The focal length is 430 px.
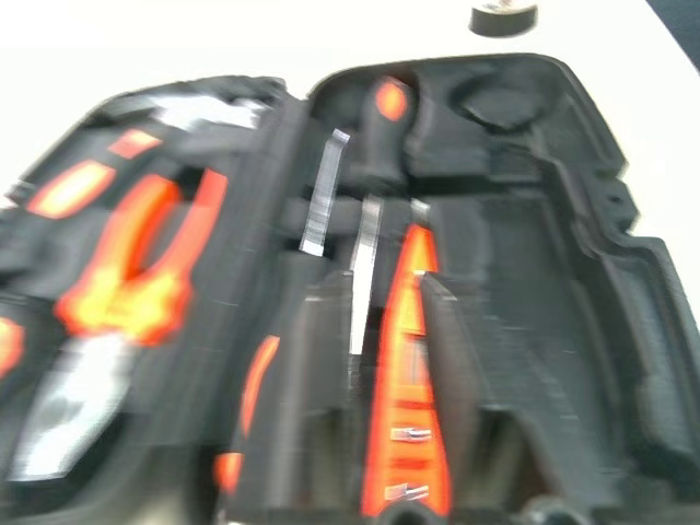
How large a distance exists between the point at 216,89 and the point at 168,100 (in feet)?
0.094

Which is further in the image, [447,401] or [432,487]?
[432,487]

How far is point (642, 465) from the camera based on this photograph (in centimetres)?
11.3

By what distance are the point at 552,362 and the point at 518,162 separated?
95mm

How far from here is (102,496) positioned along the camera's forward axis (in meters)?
0.115

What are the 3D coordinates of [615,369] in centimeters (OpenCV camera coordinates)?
(8.0, 3.2, 13.0)

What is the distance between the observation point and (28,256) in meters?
0.179

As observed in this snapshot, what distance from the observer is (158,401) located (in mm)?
127

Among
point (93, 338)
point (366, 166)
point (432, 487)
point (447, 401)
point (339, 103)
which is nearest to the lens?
point (447, 401)

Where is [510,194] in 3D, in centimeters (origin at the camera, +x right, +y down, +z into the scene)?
(7.0, -3.0, 18.9)

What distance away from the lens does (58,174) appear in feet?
0.712

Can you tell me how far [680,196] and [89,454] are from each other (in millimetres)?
243

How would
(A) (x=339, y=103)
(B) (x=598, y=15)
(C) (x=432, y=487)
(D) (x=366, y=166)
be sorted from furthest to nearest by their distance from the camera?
1. (B) (x=598, y=15)
2. (A) (x=339, y=103)
3. (D) (x=366, y=166)
4. (C) (x=432, y=487)

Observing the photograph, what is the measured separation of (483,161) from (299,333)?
0.147m

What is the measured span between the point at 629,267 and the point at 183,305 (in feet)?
0.488

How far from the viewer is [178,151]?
21.8cm

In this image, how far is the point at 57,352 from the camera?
14.9cm

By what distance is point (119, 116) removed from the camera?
0.253 metres

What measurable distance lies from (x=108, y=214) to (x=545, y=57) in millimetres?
226

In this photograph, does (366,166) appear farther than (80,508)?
Yes

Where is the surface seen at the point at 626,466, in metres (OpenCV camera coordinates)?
(0.075, 0.055, 0.116)

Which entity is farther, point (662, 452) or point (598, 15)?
point (598, 15)

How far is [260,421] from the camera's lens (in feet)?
0.201
